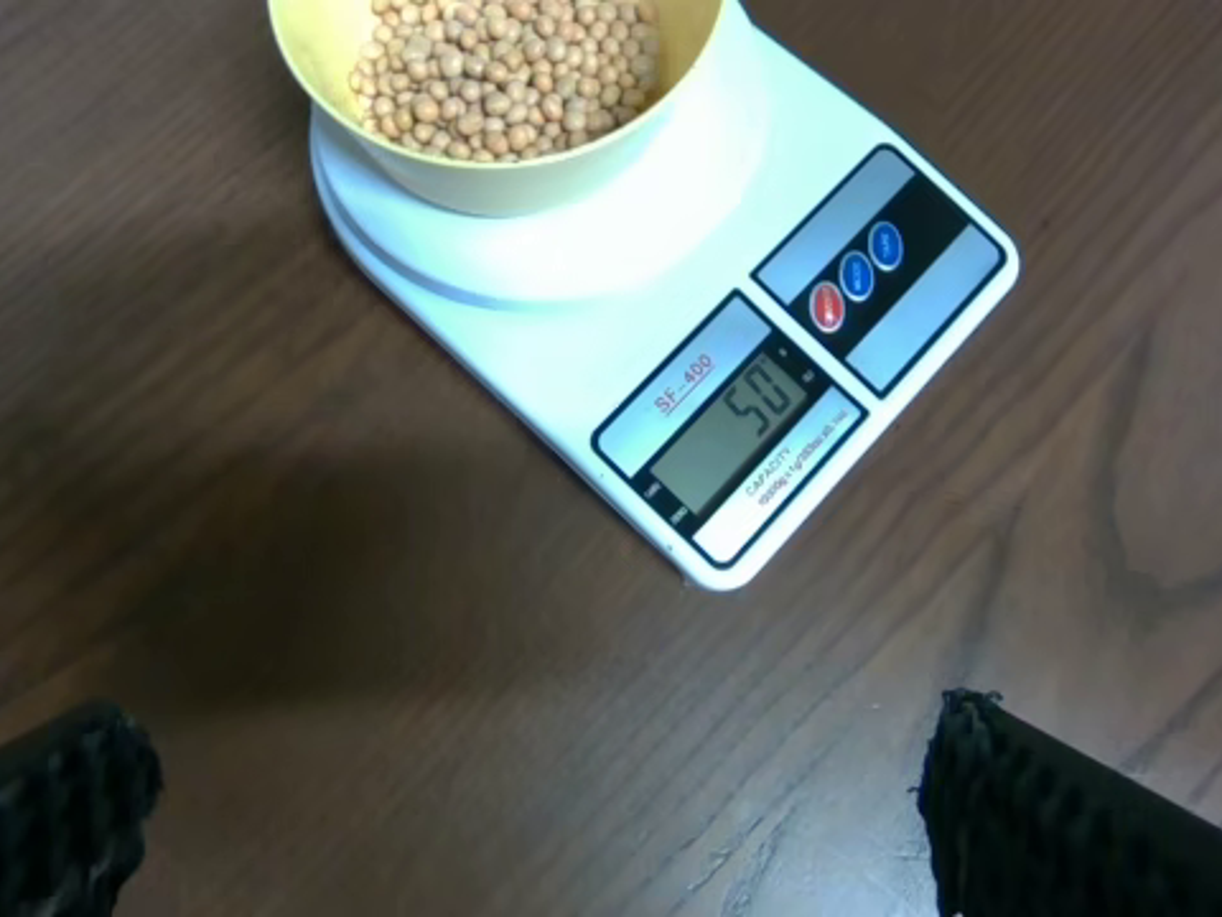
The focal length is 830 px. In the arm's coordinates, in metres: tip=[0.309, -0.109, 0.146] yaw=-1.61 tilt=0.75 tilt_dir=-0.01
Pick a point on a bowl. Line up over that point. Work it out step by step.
Bowl: pixel (568, 174)
Going straight down, the gripper lands at: (555, 728)
Offset right in the image ~ 0.003 m
Offset up in the image ~ 0.133 m
Image right, in the arm's axes = (cos(yaw), sin(yaw)) = (cos(-1.61), sin(-1.61)) = (-0.039, -0.999)
Image up, in the arm's axes = (-sin(yaw), cos(yaw)) = (0.999, -0.039)
Move = offset right * image right + offset up * image up = 0.003 * (-0.039, -0.999) + 0.133 * (0.999, -0.039) = (0.133, -0.008) m
New position = tip + move = (0.309, -0.109) + (0.133, -0.008) = (0.442, -0.117) m
Distance to move = sqrt(0.133**2 + (-0.008)**2) = 0.133 m
Lined up already (within 0.02 m)? 0.133 >= 0.02, so no
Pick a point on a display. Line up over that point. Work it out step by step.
Display: pixel (759, 403)
Going straight down, the gripper lands at: (555, 728)
Offset right in the image ~ 0.060 m
Offset up in the image ~ 0.093 m
Image right, in the arm's axes = (cos(yaw), sin(yaw)) = (cos(-1.61), sin(-1.61)) = (-0.039, -0.999)
Image up, in the arm's axes = (-sin(yaw), cos(yaw)) = (0.999, -0.039)
Move = offset right * image right + offset up * image up = 0.060 * (-0.039, -0.999) + 0.093 * (0.999, -0.039) = (0.091, -0.064) m
New position = tip + move = (0.309, -0.109) + (0.091, -0.064) = (0.400, -0.173) m
Distance to move = sqrt(0.091**2 + (-0.064)**2) = 0.111 m
Lined up already (within 0.02 m)? 0.111 >= 0.02, so no
